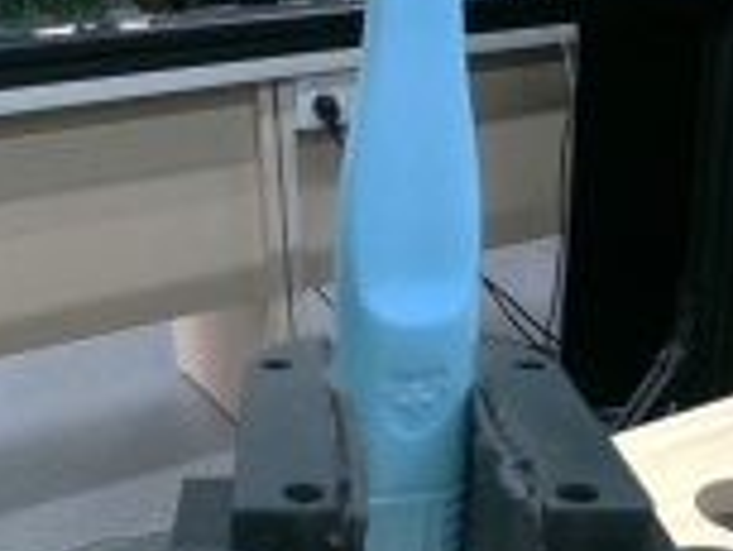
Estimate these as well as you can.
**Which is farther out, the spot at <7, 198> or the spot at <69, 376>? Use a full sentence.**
Depth comparison of the spot at <7, 198> and the spot at <69, 376>: the farther is the spot at <69, 376>.

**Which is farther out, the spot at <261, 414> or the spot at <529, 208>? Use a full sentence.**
Depth comparison of the spot at <261, 414> and the spot at <529, 208>: the farther is the spot at <529, 208>.

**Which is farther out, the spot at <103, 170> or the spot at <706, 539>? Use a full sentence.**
Depth comparison of the spot at <103, 170> and the spot at <706, 539>: the farther is the spot at <103, 170>.

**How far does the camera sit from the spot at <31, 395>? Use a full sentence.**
Measured from the camera, the spot at <31, 395> is 216 cm away.

